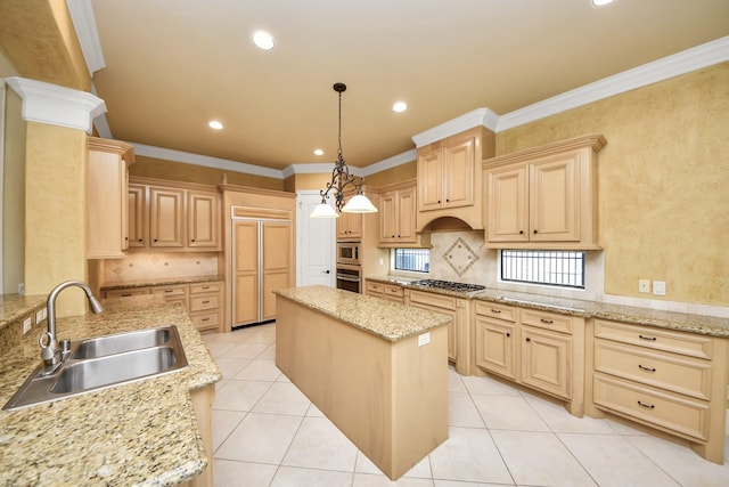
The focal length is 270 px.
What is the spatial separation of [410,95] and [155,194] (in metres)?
3.70

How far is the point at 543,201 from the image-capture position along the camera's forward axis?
257 centimetres

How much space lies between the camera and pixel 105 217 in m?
2.33

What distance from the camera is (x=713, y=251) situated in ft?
6.65

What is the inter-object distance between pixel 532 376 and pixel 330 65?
3.19 meters

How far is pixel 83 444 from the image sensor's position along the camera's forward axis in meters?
0.72

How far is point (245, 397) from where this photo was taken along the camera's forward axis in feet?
8.18

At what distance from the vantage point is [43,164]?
1.88 meters

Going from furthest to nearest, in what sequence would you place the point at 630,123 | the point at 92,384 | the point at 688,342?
the point at 630,123 → the point at 688,342 → the point at 92,384

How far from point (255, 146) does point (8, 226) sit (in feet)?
8.78

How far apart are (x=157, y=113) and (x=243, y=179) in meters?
1.92

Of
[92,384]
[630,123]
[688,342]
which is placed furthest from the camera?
[630,123]

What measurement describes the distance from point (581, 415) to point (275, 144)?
4.50m

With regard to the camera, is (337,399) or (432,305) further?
(432,305)

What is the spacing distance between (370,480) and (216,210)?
13.5 feet

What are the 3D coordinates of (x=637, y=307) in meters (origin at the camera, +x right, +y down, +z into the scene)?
(2.27, 0.53, 2.29)

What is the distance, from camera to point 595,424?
2.11 metres

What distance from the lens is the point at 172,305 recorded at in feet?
7.81

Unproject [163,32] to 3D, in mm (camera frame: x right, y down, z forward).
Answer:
(-1390, -1457, 1900)

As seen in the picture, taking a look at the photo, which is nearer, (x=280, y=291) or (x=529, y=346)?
(x=529, y=346)

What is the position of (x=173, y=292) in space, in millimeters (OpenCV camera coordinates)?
(-2740, 703, 3947)

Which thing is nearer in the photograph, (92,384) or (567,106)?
(92,384)

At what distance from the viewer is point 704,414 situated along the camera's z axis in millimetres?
1762
